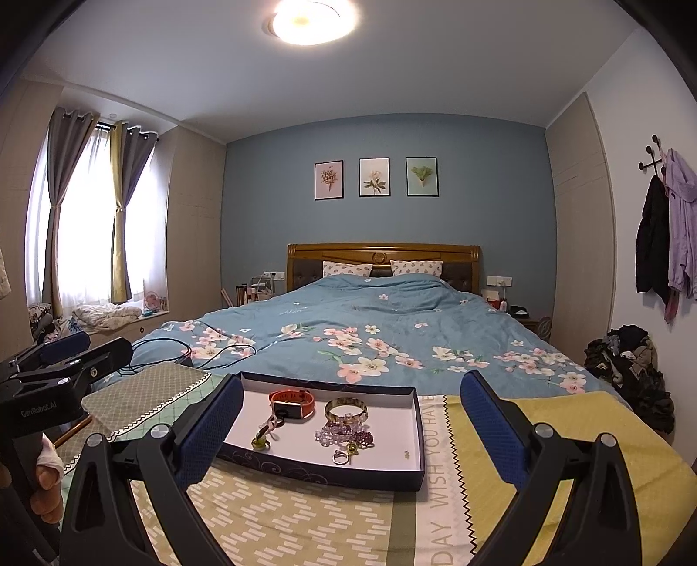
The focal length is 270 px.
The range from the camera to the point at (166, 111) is 1.56 m.
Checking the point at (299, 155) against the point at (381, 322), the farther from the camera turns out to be the point at (299, 155).
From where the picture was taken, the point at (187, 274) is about 2.36 m away.
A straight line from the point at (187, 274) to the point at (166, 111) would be 1.70 m long.
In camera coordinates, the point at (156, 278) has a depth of 2.12 m.
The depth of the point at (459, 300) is 1.79 m.
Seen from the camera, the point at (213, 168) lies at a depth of 2.51 m.
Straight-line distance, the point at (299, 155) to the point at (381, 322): 2.18 m.
